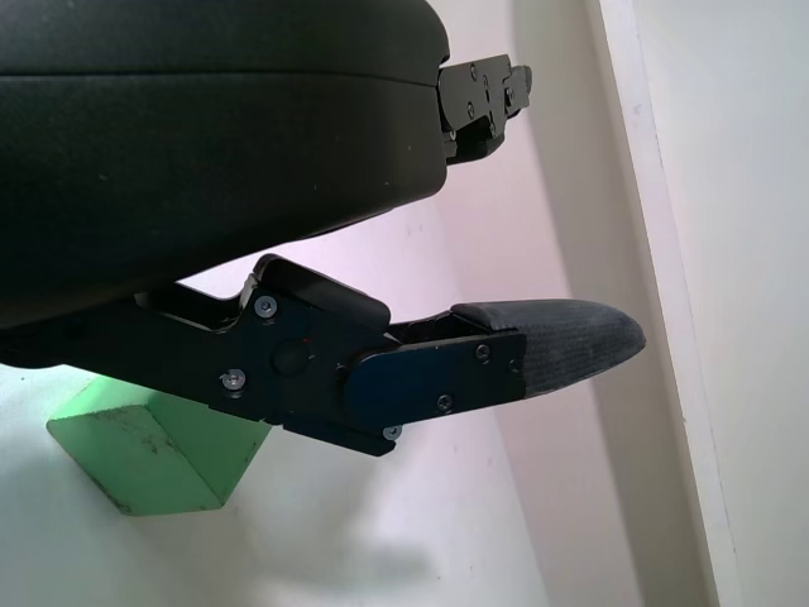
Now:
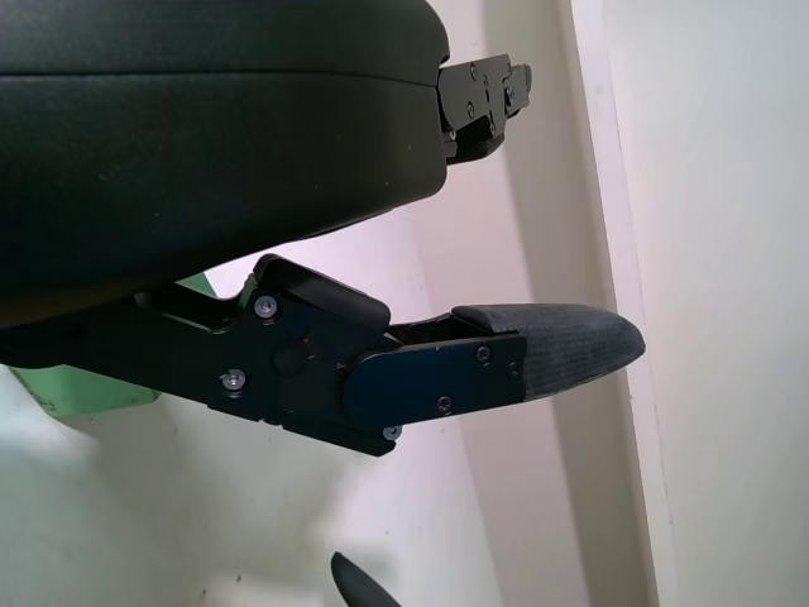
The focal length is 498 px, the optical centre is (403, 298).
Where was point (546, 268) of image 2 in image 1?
[589, 288]
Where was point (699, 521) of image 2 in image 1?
[767, 549]
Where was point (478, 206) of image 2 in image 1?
[516, 228]
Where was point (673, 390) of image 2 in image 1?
[730, 411]
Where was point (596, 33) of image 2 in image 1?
[631, 50]
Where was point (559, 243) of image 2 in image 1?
[601, 262]
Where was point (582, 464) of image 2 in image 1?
[635, 487]
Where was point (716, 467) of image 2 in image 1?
[783, 492]
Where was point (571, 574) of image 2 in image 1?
[629, 600]
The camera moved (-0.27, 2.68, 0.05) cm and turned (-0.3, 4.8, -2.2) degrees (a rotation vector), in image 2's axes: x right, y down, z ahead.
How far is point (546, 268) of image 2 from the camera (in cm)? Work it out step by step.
In image 1: (589, 288)
Lens distortion: small
With the camera's turn undone = (589, 288) rotated by (0.3, -4.8, 2.2) degrees = (543, 292)
Shift in y = 292 - 268 = 24 px
Pixels from centre = 292 - 298 = -6 px
Depth = (focal length * move down - pixels from centre * move ahead) / shift = (498 * 2.68 - (-6) * 0.05) / 24 = (1334.64 - (-0.3)) / 24 = 1334.94 / 24 = 55.6 cm
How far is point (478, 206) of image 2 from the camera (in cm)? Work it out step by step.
In image 1: (516, 228)
Lens distortion: small
With the camera's turn undone = (516, 228) rotated by (0.3, -4.8, 2.2) degrees = (476, 230)
Shift in y = 230 - 206 = 24 px
Pixels from centre = 230 - 298 = -68 px
Depth = (focal length * move down - pixels from centre * move ahead) / shift = (498 * 2.68 - (-68) * 0.05) / 24 = (1334.64 - (-3.4)) / 24 = 1338.04 / 24 = 55.8 cm
